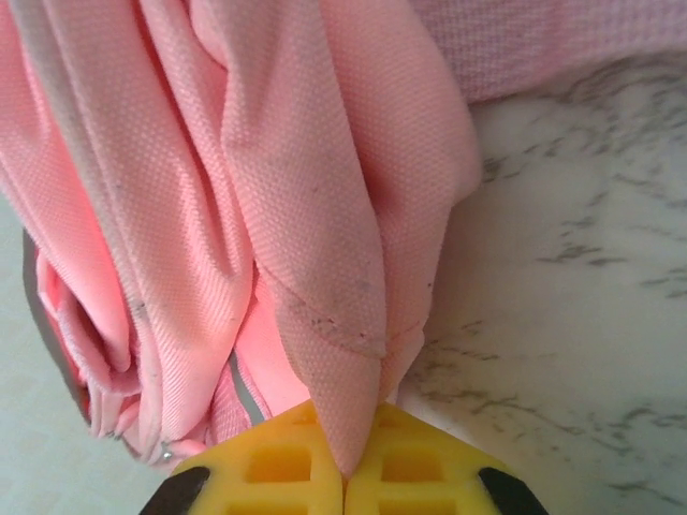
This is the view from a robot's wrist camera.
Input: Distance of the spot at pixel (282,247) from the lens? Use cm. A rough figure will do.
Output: 6
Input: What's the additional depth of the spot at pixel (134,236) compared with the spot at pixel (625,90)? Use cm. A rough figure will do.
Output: 2
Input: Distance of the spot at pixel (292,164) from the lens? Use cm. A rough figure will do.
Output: 6
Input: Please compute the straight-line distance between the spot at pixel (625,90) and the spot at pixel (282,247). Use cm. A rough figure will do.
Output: 5
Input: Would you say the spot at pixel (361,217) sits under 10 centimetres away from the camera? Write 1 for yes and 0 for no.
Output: 1
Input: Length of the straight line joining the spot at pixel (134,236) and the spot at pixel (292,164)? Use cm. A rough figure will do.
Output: 4
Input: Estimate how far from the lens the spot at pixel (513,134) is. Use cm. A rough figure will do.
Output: 7
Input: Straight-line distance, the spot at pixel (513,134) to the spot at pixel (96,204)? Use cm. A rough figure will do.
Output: 7
